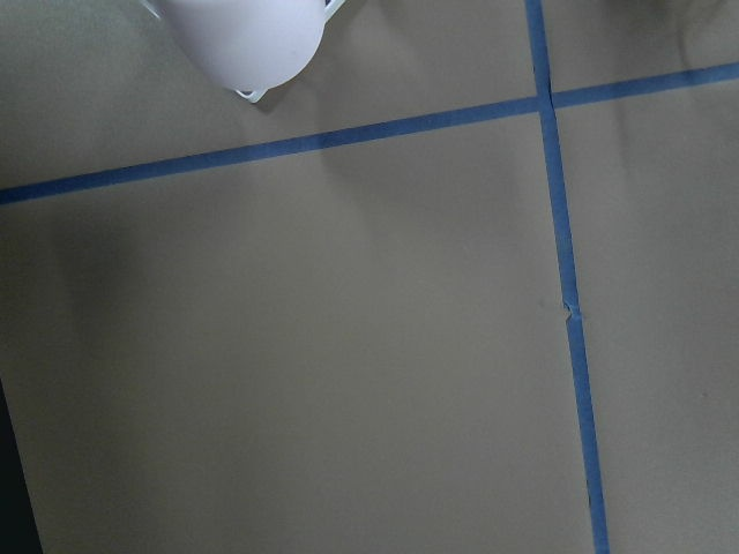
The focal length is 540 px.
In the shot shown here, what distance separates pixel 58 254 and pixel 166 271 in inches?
2.99

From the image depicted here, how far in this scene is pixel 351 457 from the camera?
1.209ft

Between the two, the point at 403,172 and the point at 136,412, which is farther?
the point at 136,412

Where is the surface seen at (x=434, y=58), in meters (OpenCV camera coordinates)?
(0.041, -0.140, 0.339)

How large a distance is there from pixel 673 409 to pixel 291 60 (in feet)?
1.050

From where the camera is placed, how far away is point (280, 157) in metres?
0.350

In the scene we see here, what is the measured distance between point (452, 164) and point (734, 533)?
0.315m

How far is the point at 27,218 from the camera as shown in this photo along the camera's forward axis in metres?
0.363

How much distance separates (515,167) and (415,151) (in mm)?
65

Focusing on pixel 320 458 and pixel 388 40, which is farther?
pixel 320 458

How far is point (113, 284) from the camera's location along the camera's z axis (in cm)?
36.4

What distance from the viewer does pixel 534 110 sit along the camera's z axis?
34.0cm

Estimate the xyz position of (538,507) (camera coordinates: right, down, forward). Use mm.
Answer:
(115, 155, 366)

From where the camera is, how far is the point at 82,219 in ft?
1.184

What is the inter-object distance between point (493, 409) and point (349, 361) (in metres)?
0.102

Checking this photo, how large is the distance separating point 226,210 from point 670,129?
28.8 centimetres

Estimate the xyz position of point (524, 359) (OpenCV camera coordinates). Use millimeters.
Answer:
(102, 53, 356)

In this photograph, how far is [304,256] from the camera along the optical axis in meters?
0.356

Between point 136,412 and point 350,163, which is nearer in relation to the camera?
point 350,163

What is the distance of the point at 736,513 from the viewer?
0.360m

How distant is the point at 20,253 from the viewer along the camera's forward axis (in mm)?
365
